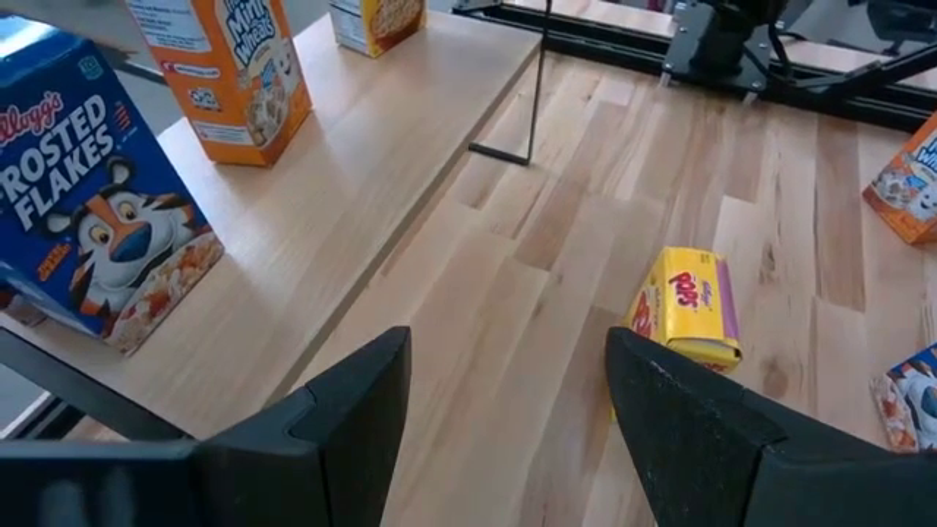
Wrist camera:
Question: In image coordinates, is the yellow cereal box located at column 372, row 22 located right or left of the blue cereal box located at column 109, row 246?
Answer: right

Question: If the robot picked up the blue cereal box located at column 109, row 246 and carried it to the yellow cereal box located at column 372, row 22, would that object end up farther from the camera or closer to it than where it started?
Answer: farther

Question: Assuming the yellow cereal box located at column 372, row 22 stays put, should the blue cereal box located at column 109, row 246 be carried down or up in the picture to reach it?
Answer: up

